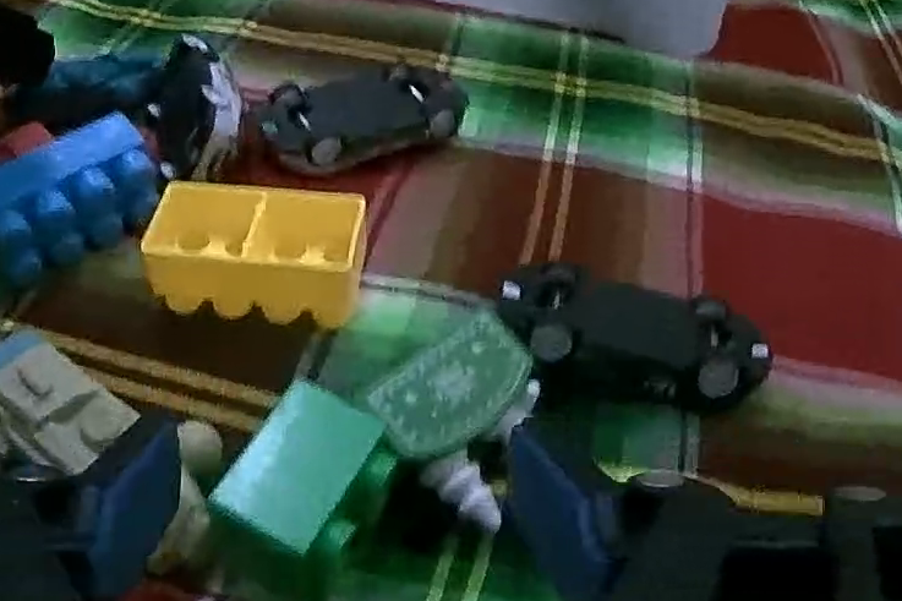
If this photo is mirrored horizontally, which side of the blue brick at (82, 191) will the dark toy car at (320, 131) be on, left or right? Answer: left
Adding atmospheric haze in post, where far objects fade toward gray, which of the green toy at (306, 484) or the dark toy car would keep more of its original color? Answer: the green toy
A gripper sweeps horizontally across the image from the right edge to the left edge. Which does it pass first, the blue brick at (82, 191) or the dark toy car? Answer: the dark toy car
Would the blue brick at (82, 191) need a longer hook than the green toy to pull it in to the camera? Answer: yes
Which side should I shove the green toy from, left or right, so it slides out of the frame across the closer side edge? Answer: right
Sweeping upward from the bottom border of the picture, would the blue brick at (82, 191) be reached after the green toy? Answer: yes
